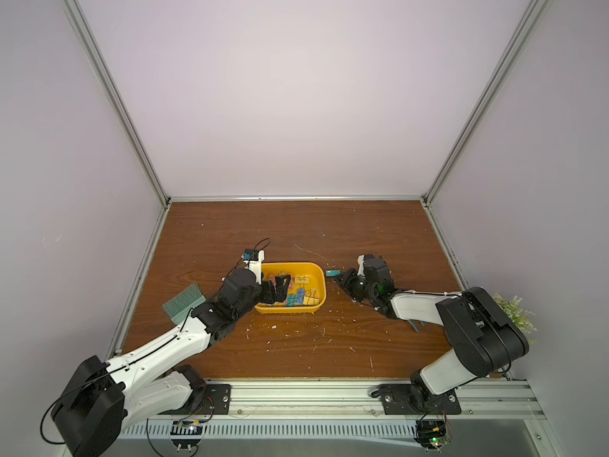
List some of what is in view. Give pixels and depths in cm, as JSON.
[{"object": "aluminium front rail", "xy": [525, 401], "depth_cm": 75.1}]
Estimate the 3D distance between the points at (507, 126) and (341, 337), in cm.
92.5
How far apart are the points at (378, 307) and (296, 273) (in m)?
0.336
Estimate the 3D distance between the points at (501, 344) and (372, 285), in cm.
32.6
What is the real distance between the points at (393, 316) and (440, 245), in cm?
56.5
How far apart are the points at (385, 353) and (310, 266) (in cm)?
33.8
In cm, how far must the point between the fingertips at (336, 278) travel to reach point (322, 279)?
6.5
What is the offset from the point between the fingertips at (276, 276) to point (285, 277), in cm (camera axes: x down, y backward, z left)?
-1.1, 6.2, -2.6
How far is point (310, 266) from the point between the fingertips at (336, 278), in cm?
9.9
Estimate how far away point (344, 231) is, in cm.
112.9
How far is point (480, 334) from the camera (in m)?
0.463
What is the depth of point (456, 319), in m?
0.474
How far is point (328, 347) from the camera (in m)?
0.841
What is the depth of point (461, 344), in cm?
47.3
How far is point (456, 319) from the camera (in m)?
0.475
